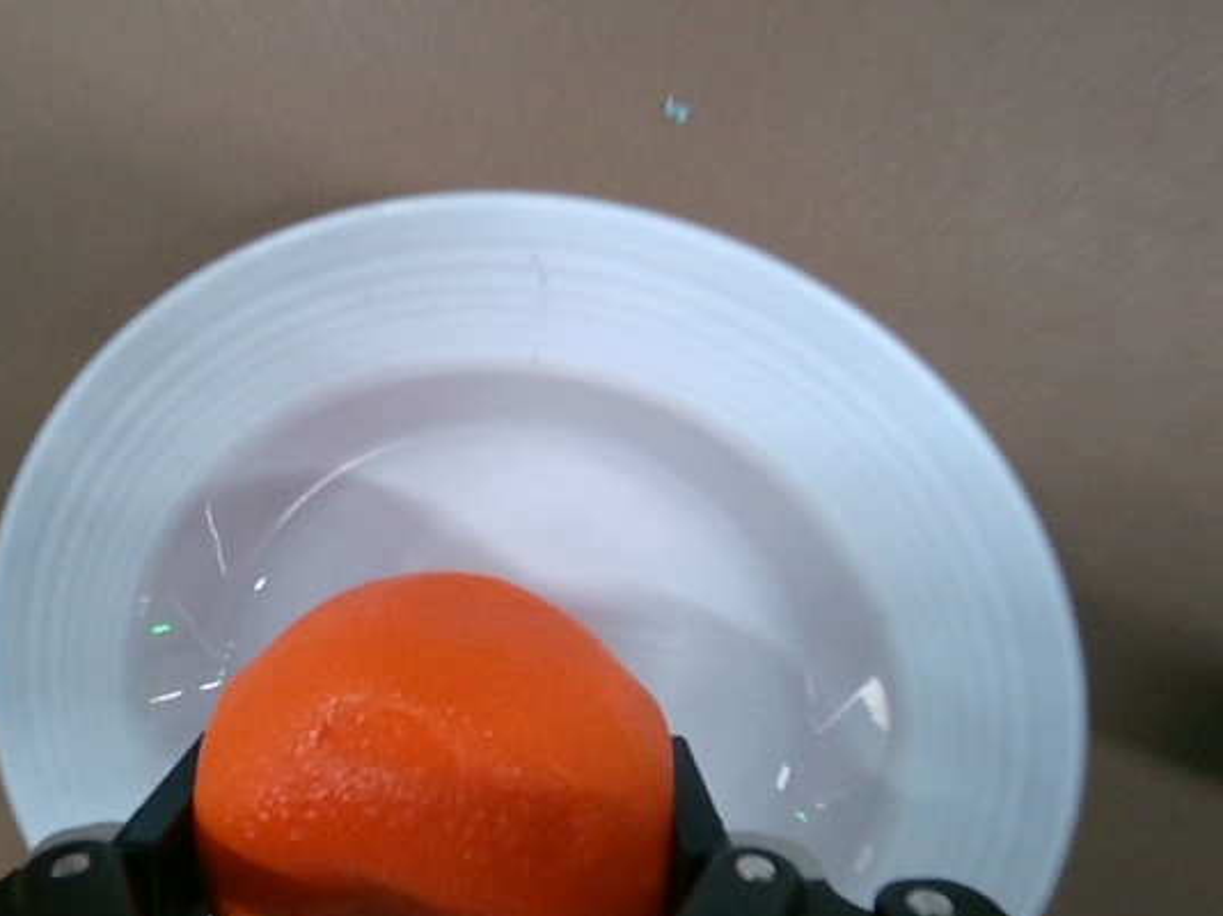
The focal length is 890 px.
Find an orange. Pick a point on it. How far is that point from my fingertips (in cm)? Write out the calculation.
Where the fingertips would meet: pixel (443, 801), depth ≈ 16.4 cm
Orange: pixel (438, 791), depth ≈ 11.3 cm
Ahead = object depth − fingertip depth = 11.3 − 16.4 = -5.1 cm
Right of the fingertips ≈ 0.3 cm
Down from the fingertips ≈ -2.1 cm
Straight-line distance = √(ahead² + right² + down²) = √((-5.1)² + 0.3² + (-2.1)²) = 5.5 cm
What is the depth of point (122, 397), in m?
0.172
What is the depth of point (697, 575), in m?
0.185
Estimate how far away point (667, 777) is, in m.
0.127
